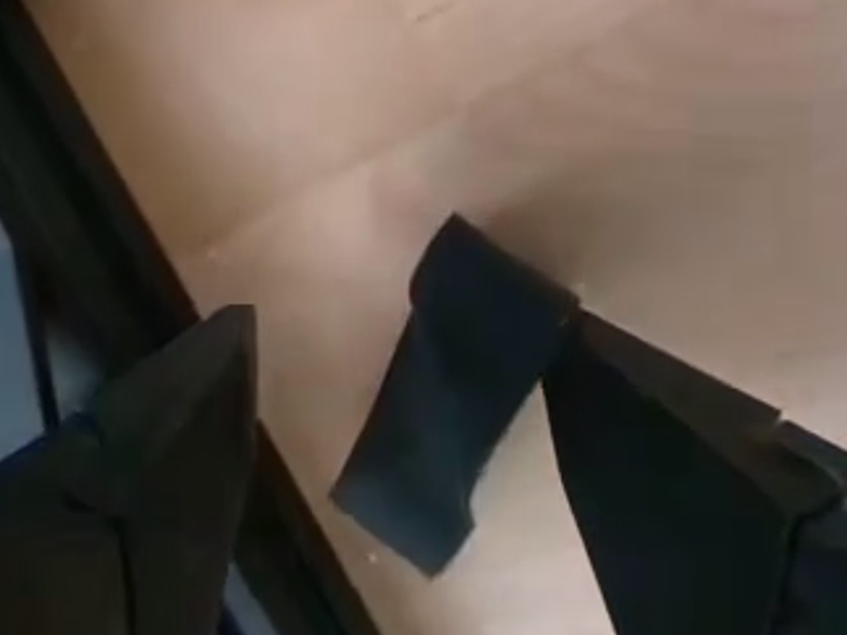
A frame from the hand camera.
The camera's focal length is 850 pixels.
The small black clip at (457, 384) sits 1.0 centimeters from the gripper's fingertips.
